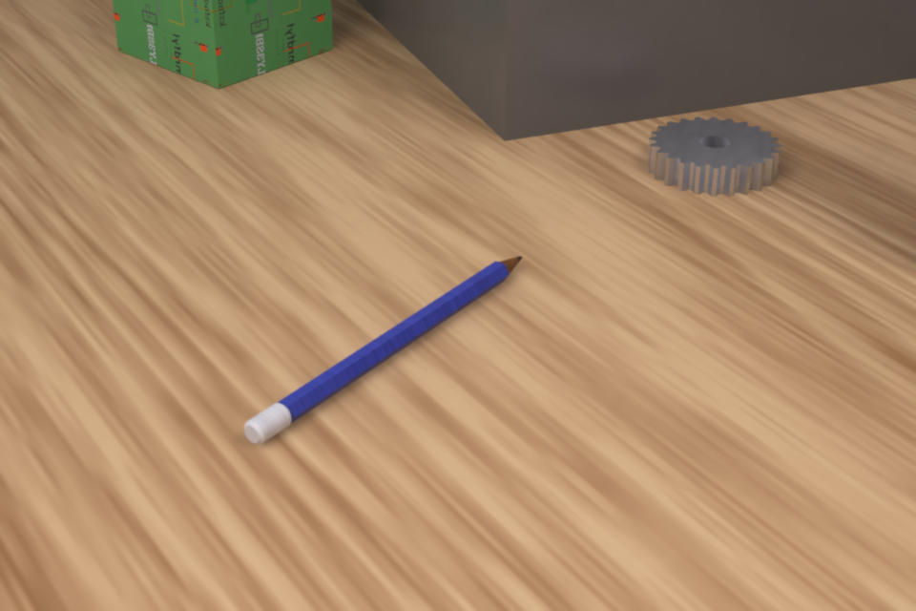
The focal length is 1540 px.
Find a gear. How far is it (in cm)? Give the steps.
Pixel: (714, 157)
Edges: (648, 152), (779, 161)
Span in the image = √((779 - 648)² + (161 - 152)²) = 131 px
Physical span ≈ 4.9 cm
Distance from the camera = focal length × physical span / span in the image = 1540 × 4.9 / 131 = 57.6 cm
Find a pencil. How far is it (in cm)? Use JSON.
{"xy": [375, 352], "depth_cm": 46.3}
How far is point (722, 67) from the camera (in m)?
0.643
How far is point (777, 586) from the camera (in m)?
0.378
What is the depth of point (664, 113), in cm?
64.2
